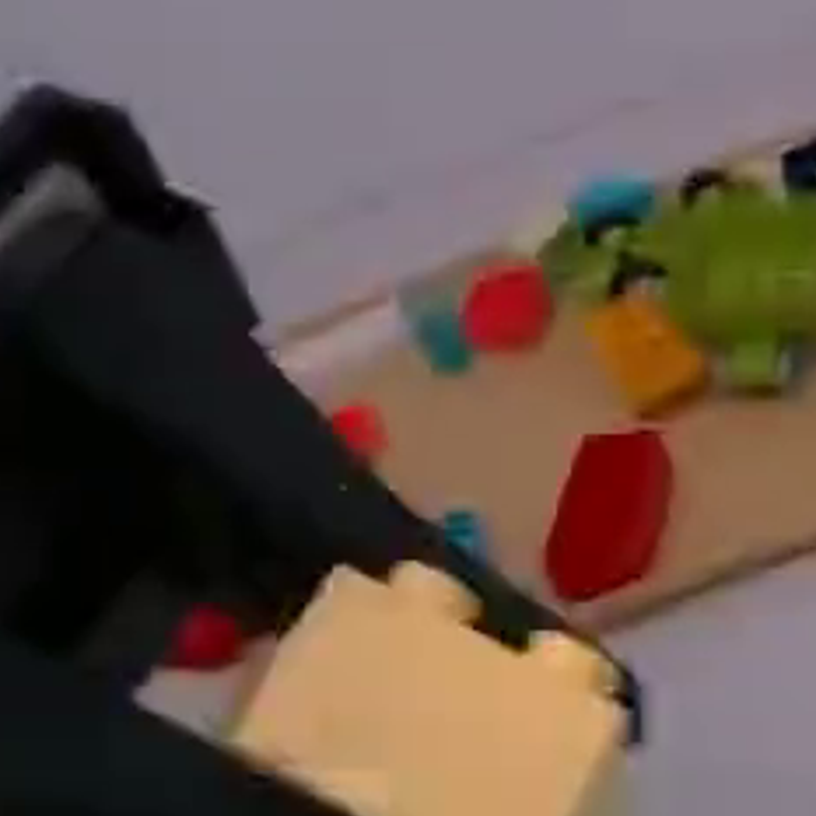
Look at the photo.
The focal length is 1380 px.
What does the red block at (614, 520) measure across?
39 millimetres

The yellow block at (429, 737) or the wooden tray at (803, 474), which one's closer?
The yellow block

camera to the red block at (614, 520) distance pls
478 millimetres

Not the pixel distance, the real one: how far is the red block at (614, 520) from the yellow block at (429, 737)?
353 millimetres

